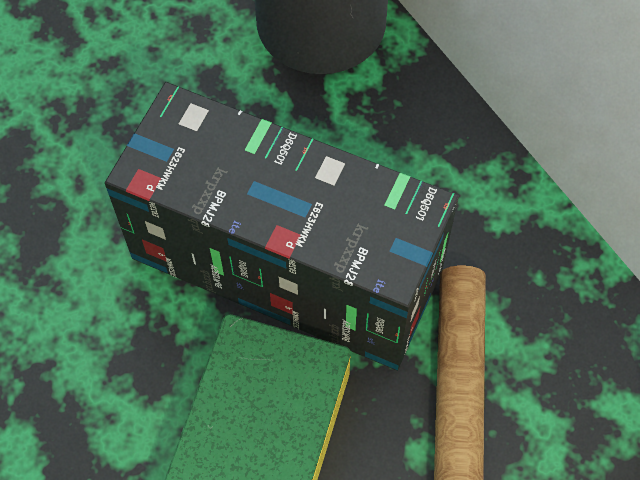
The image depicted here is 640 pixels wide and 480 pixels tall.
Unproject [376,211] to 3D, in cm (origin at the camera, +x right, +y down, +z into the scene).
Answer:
(2.8, -1.4, 56.1)

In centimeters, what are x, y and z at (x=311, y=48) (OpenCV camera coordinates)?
(-0.5, -11.3, 68.1)

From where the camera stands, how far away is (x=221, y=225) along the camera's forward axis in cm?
55.8

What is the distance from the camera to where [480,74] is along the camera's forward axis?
26.87 inches

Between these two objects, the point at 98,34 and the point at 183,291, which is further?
the point at 98,34

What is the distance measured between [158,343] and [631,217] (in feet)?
0.87

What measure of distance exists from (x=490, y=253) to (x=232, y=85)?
18.8cm

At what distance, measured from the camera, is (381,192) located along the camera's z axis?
1.855 ft

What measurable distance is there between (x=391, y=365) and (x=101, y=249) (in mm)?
178

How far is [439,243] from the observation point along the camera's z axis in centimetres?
56.4

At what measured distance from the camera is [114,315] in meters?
0.64

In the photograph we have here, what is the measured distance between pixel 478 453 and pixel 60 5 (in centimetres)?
38.3

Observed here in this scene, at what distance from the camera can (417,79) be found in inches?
27.67

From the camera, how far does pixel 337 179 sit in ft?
1.86

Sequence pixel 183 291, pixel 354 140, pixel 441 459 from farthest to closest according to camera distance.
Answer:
pixel 354 140
pixel 183 291
pixel 441 459

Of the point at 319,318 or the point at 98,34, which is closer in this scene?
the point at 319,318

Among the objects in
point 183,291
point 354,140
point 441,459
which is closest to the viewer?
point 441,459

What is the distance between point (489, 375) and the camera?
2.037 feet

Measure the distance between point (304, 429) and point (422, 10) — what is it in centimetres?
28.0

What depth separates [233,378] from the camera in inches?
22.93

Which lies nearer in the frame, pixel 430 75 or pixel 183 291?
pixel 183 291

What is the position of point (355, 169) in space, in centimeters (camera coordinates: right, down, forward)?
(1.8, -3.5, 57.1)

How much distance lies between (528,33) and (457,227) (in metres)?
0.12
